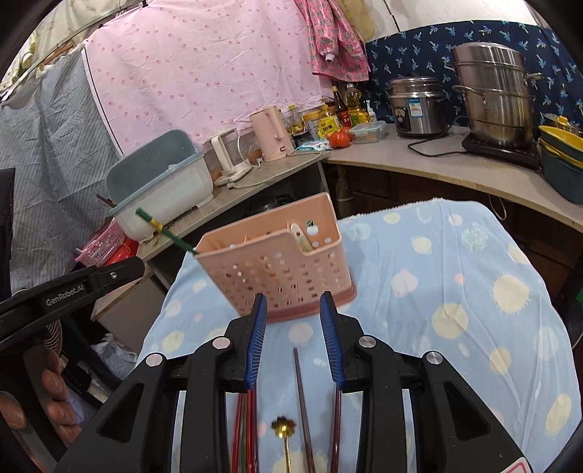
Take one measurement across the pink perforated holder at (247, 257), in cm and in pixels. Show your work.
Physical size ≈ 15.6 cm
Edges: (259, 214), (293, 318)
Size in pixels = √((293 − 259)² + (318 − 214)²) = 109 px
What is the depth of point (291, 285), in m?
0.29
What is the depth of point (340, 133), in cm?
87.8
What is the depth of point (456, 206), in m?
0.35
